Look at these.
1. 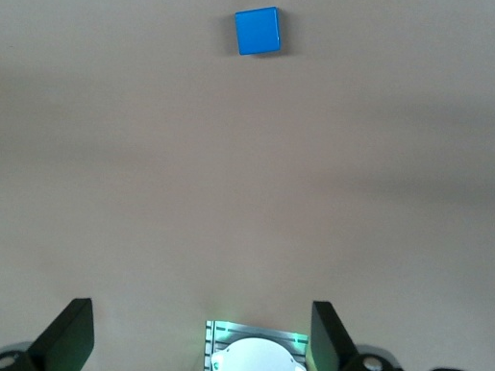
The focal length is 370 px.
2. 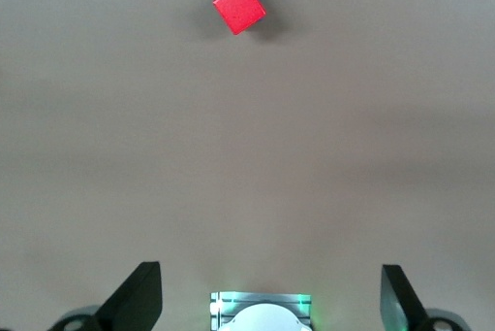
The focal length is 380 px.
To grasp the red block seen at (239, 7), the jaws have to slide left.
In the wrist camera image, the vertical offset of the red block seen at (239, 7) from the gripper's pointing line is 185 millimeters up.
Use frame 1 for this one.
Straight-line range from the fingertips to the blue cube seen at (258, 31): 372 millimeters.
